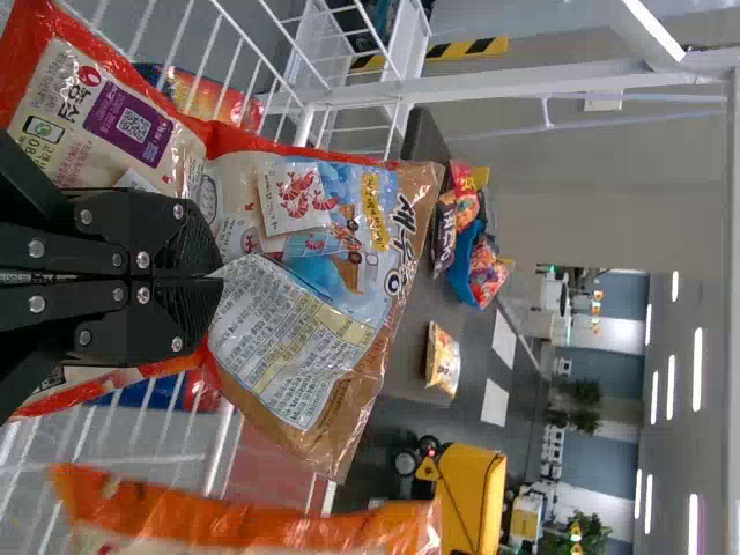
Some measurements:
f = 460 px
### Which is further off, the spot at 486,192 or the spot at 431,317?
the spot at 486,192

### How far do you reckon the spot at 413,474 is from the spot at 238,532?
3.10 m

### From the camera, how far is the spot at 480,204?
1.57 m

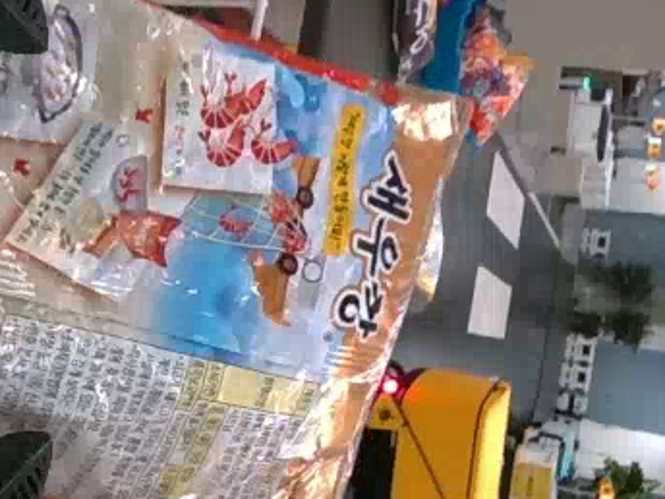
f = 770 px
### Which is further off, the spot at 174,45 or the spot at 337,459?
the spot at 337,459

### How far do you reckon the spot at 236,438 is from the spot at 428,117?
0.11 m

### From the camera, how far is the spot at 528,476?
7.17 m

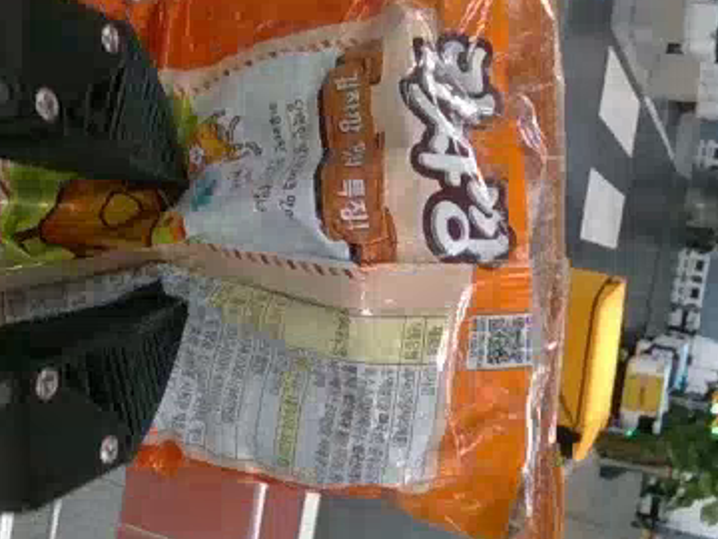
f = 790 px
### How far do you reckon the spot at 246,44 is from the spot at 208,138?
0.02 m

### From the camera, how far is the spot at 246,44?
0.16 m

